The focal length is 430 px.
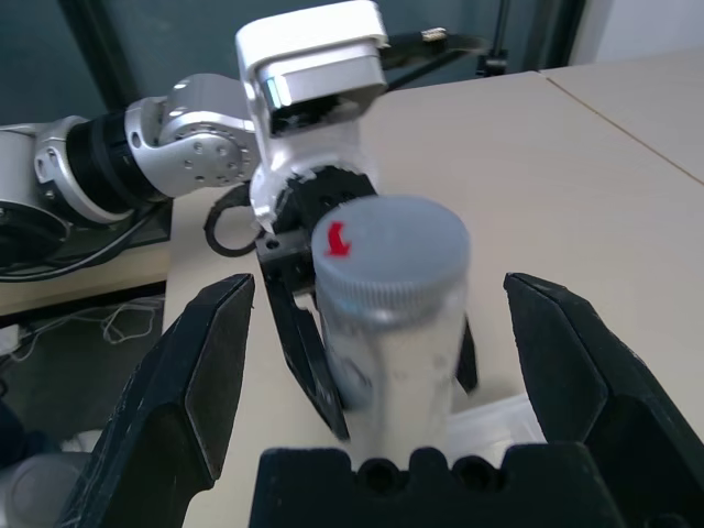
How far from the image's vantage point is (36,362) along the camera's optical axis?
114.5cm

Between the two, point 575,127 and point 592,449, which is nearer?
point 592,449

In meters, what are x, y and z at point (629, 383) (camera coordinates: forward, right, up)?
(0.075, 0.050, -0.021)

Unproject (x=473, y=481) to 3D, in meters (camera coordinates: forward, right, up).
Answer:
(0.062, 0.019, -0.031)

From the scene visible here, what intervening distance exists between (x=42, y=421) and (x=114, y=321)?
0.308m

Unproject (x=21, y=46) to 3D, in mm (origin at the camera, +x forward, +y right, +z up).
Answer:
(1045, -787, 529)

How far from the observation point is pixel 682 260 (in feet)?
1.278

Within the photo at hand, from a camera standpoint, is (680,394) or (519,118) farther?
(519,118)

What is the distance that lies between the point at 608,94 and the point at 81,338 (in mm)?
1350

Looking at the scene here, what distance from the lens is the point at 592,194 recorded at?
1.553 feet

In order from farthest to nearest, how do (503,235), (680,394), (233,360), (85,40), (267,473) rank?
(85,40)
(503,235)
(680,394)
(233,360)
(267,473)

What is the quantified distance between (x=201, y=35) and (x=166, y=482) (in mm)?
1263

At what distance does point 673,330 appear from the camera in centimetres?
33.3

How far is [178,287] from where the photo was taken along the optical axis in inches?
15.66

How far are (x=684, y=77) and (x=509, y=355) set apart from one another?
689 mm

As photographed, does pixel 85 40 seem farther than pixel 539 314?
Yes

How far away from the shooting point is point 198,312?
95 mm

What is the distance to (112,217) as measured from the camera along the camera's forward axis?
1.037 feet

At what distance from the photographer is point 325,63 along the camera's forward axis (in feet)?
0.542

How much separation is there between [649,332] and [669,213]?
0.589 ft

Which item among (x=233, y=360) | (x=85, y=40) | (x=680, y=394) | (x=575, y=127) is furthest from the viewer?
(x=85, y=40)

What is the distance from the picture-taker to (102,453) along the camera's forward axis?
67 mm

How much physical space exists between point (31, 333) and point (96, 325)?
0.182m
